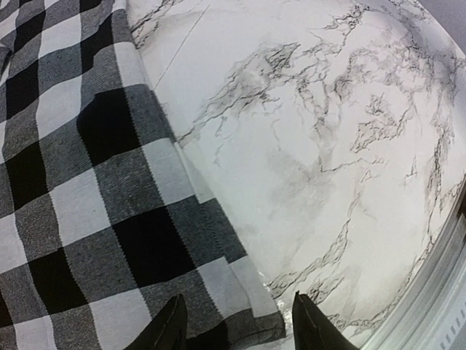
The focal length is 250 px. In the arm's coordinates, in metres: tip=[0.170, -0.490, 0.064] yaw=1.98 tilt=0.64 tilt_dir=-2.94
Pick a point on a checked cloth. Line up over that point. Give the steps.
Checked cloth: at (109, 233)
Spot straight below the gripper: (228, 285)
Offset right in the image ≈ -0.072 m
Offset up in the image ≈ 0.029 m
Image right, in the arm's axes = (cos(yaw), sin(yaw)) = (cos(1.98), sin(1.98)) = (-0.398, 0.917)
Image up, in the arm's axes = (-sin(yaw), cos(yaw)) = (-0.917, -0.398)
Move = offset right × image right + offset up × image up = -0.072 × (-0.398, 0.917) + 0.029 × (-0.917, -0.398) = (0.002, -0.078) m
Target = tip + move = (0.170, -0.490) + (0.002, -0.078) = (0.172, -0.568) m
Length of the move = √(0.002² + (-0.078)²) = 0.078 m
Lined up before moving (within 0.02 m)? 0.078 ≥ 0.02, so no
